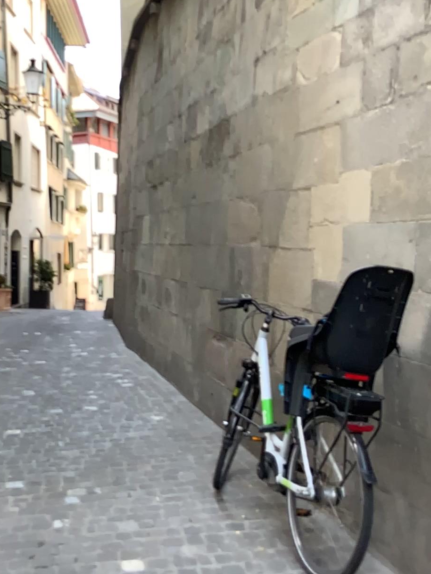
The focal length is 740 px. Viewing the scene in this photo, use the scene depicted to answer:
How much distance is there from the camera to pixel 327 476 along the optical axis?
339 centimetres

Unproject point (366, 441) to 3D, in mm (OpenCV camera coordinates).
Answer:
(650, 666, 3328)

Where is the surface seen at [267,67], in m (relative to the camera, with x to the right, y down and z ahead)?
(0.34, -1.45, 4.83)

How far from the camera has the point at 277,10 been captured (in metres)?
4.68

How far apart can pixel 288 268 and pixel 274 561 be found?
5.56ft

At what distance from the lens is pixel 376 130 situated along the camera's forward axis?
11.5 ft

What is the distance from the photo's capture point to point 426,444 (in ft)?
10.2

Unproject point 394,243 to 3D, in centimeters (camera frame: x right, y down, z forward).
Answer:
(79, -20, 335)

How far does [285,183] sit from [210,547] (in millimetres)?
2126

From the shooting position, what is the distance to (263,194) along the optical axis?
4.83 m

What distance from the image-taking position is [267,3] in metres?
4.88

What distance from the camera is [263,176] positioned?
15.9 feet

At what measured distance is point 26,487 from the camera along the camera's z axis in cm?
430

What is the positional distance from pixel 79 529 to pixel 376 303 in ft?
6.10

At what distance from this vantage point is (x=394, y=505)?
3.32 metres
